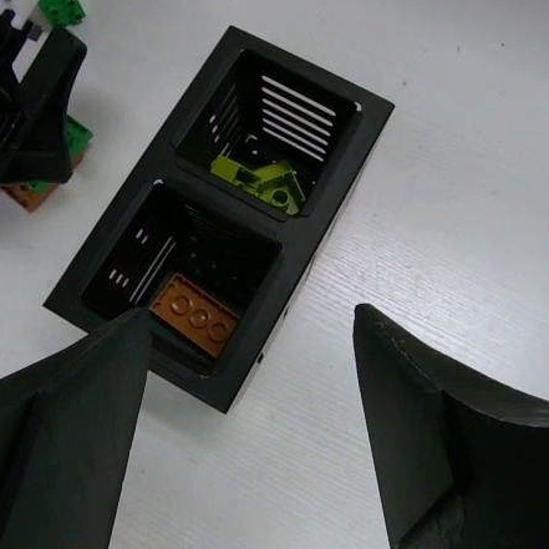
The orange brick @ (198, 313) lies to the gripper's left.
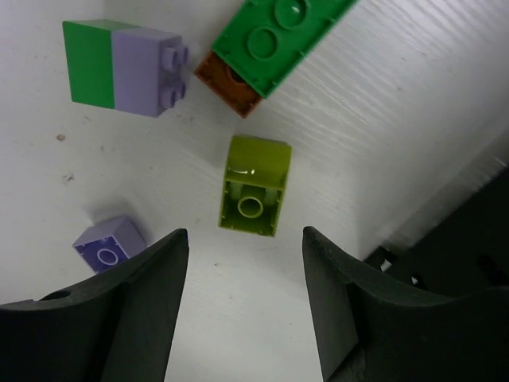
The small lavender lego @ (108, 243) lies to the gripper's left.
